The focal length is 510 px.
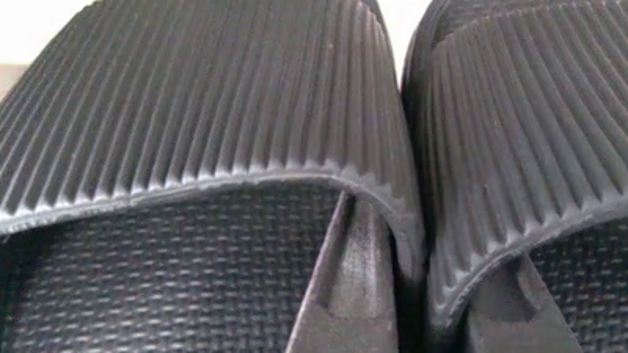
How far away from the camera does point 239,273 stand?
12.9 cm

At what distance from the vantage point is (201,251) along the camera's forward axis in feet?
0.434

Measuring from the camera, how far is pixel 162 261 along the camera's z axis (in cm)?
13.0

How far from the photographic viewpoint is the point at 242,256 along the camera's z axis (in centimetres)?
13.2

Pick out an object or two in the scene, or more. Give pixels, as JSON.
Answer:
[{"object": "slippers", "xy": [204, 112]}]

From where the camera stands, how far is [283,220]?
13.5 cm
